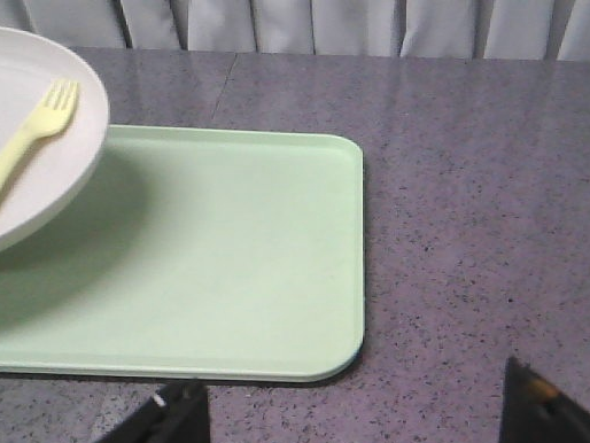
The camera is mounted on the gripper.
Going from the fork seen at (49, 117) to the tray seen at (202, 258), what are the camera-frame left/right, up/down and forward/back distances?
Options: right by 111 millimeters, up by 99 millimeters, back by 20 millimeters | right by 111 millimeters, down by 99 millimeters, back by 20 millimeters | left by 111 millimeters, down by 99 millimeters, back by 20 millimeters | left by 111 millimeters, up by 99 millimeters, back by 20 millimeters
right by 111 millimeters, down by 99 millimeters, back by 20 millimeters
In the image, does the cream-white round plate seen at (18, 62) appear to the left of the gripper?
Options: Yes | No
Yes
Gripper should approach the cream-white round plate seen at (18, 62). Up or down in the image?
Options: down | up
up
